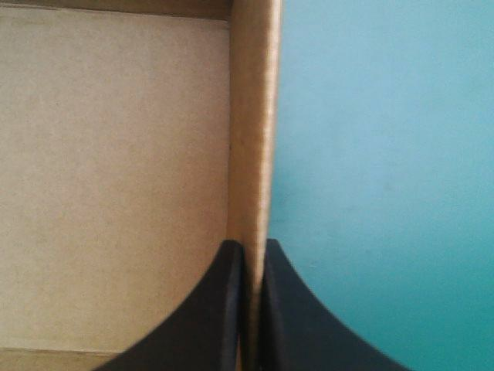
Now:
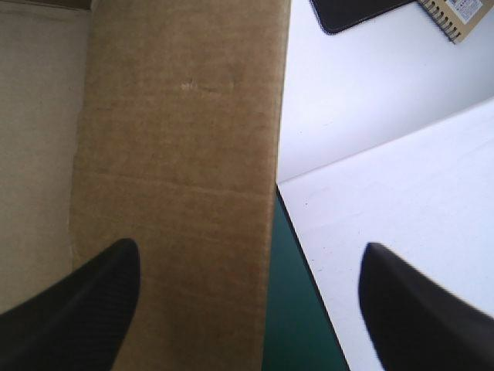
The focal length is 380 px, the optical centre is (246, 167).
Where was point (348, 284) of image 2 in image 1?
out of view
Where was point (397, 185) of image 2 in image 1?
out of view
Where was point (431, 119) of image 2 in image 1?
out of view
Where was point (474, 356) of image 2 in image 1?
on the gripper
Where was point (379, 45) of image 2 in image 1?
out of view
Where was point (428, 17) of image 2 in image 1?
out of view
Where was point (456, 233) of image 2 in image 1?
out of view
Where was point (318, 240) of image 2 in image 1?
out of view
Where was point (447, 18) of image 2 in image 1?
out of view
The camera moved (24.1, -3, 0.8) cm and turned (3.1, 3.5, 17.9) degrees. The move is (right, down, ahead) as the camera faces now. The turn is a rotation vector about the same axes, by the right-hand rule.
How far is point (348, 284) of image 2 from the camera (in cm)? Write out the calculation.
Same point in image 1: out of view, so can't triangulate
Depth ≈ 33.0 cm
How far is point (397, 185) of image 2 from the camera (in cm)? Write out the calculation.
Same point in image 1: out of view, so can't triangulate
Depth ≈ 34.0 cm
